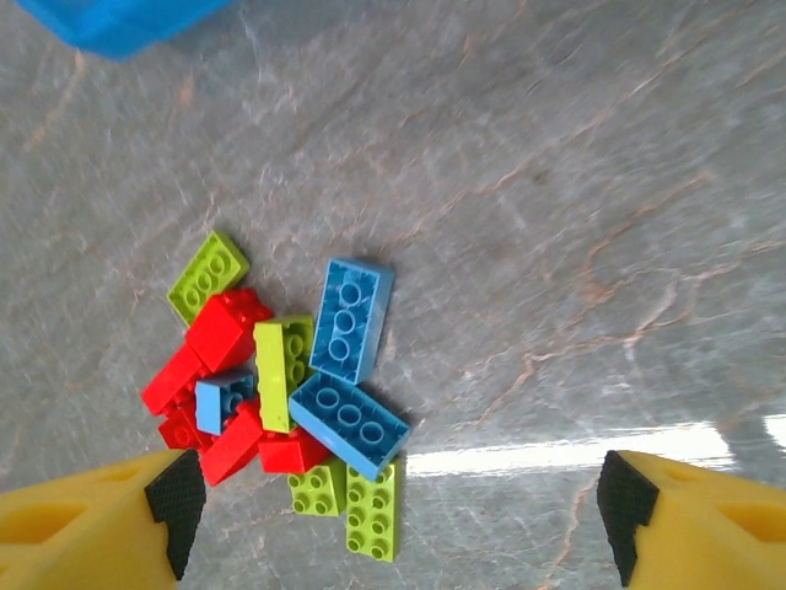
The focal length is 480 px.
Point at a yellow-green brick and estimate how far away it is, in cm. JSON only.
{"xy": [372, 503], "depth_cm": 27.9}
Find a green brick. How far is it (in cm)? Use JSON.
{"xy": [216, 267], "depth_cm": 31.2}
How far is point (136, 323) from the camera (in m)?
0.36
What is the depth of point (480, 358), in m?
0.26
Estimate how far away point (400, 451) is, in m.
0.28
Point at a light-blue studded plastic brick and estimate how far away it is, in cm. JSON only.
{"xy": [364, 435], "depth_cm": 26.9}
